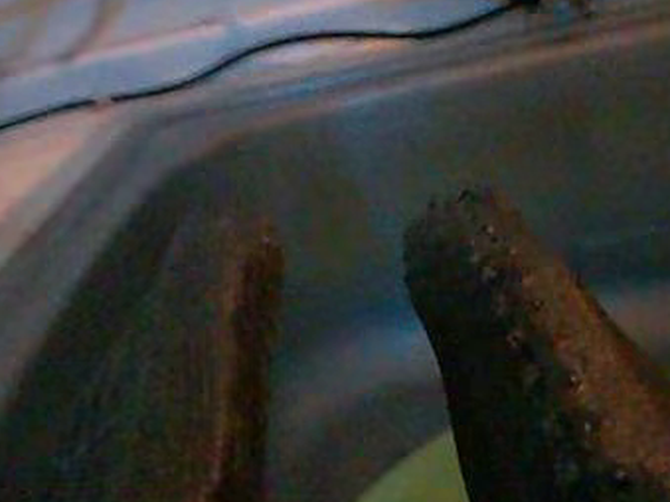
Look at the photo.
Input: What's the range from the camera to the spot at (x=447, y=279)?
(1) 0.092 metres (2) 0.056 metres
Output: (1)
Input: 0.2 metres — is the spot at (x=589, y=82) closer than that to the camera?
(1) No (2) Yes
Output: (1)
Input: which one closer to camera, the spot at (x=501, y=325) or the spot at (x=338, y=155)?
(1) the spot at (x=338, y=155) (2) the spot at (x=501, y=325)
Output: (2)
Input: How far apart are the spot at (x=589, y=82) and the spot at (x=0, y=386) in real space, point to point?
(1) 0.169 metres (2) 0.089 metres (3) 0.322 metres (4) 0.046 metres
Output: (3)
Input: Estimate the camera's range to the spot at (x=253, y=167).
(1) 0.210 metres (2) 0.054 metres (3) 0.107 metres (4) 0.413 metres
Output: (4)
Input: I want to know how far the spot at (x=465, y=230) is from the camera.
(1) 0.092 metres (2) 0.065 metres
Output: (1)
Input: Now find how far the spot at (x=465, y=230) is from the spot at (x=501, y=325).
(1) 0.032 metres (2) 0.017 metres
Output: (2)
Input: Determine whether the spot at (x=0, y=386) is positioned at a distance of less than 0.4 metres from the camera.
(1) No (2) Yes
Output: (2)
